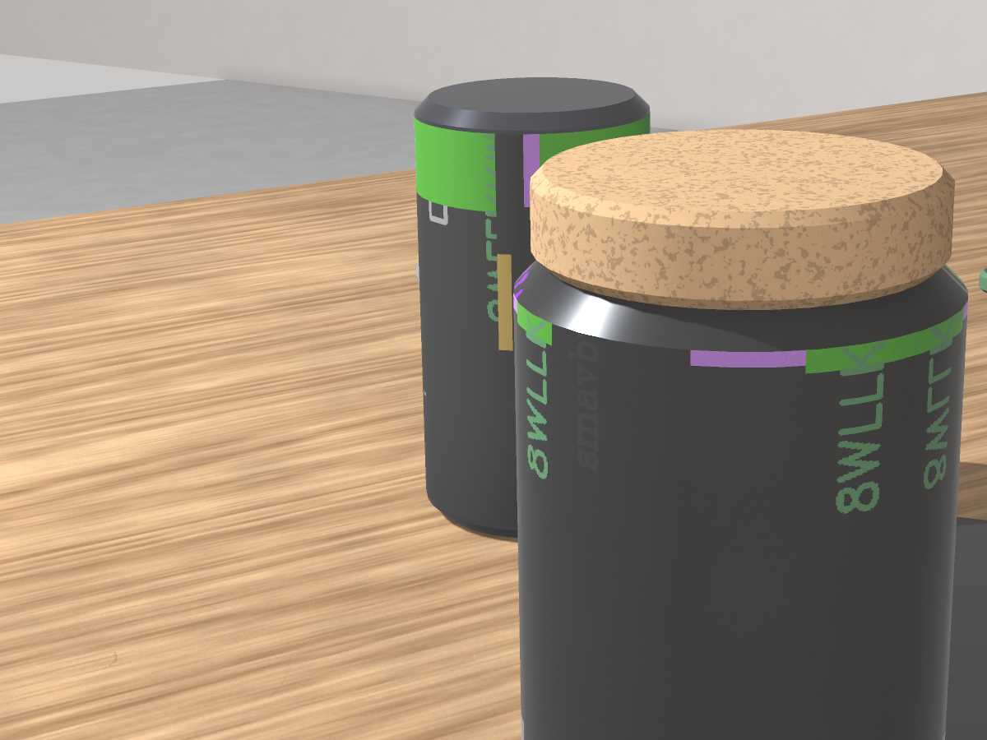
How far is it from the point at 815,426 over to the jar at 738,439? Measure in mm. 12mm
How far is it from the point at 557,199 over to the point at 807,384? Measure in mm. 48mm
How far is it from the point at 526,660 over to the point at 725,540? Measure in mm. 52mm
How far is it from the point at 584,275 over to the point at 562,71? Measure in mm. 4254mm
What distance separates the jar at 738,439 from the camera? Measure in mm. 299mm
